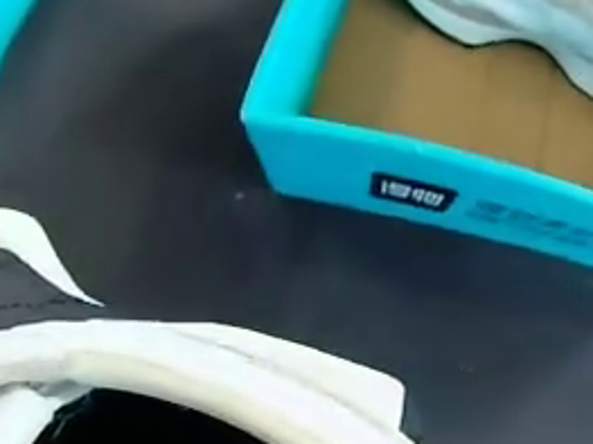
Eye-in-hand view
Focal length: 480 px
> distance from camera to the surface at <147, 386>?
8.1 cm
> Estimate how far the surface at <483, 122> lies from the shoebox located at <492, 201> in the physical scene.
13.5 cm
> From where this photo was taken, how far away is the shoebox located at <492, 201>?
28.3 cm
